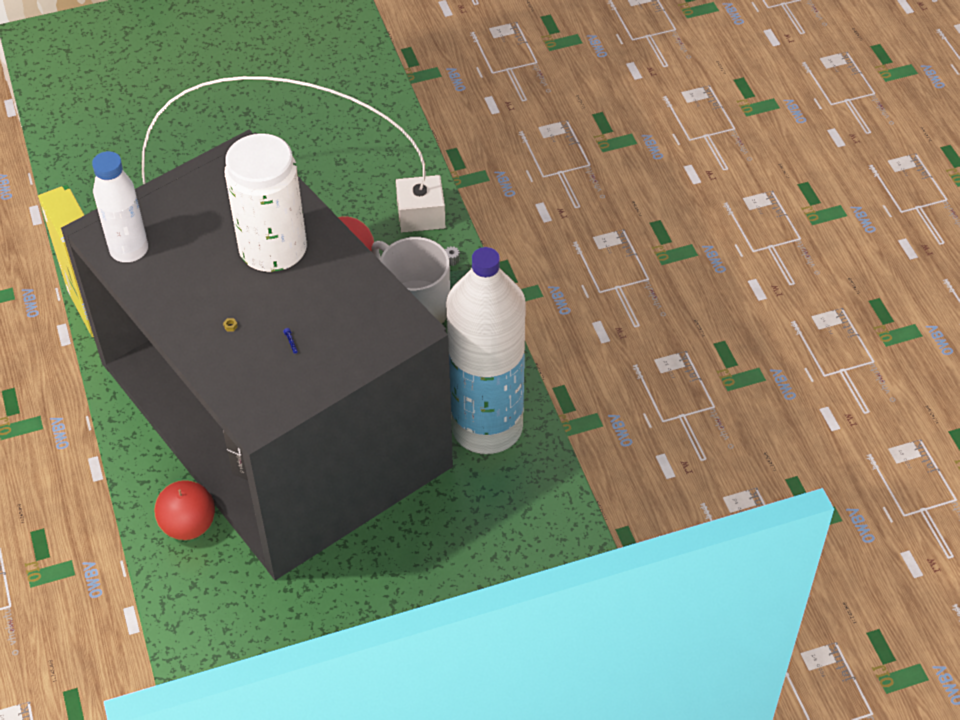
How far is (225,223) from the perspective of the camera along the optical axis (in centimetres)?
195.0

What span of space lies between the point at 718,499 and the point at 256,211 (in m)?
1.444

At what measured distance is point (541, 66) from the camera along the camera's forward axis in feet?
12.191

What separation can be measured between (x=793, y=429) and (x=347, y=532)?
1350 millimetres

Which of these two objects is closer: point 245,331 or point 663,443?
point 245,331

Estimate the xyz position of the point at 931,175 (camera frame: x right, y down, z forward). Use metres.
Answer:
(0.926, -0.379, 3.510)

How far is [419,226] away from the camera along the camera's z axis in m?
2.274

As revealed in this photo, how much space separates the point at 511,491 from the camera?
2032mm

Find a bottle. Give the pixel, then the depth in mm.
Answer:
[486, 356], 1911 mm

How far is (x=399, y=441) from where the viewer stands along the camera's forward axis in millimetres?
1933

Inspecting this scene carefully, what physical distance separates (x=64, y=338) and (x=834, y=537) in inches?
58.40

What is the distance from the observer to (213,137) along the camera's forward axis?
2.392 meters

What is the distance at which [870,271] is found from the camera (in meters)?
3.356

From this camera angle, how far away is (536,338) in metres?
3.261

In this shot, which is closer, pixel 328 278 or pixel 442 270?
pixel 328 278

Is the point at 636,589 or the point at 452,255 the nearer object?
the point at 636,589

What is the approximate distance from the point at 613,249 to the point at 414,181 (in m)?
1.178

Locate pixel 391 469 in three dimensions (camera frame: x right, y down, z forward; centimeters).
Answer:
(-10.2, 12.6, 196.3)
